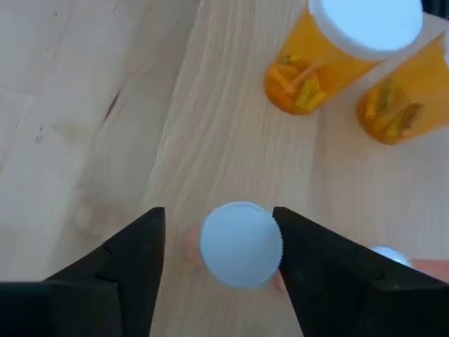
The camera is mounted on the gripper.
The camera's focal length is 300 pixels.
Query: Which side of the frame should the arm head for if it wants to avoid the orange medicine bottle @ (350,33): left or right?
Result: Left
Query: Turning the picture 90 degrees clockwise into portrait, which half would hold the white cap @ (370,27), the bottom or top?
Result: Bottom
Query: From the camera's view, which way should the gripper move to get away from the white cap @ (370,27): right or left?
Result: Left
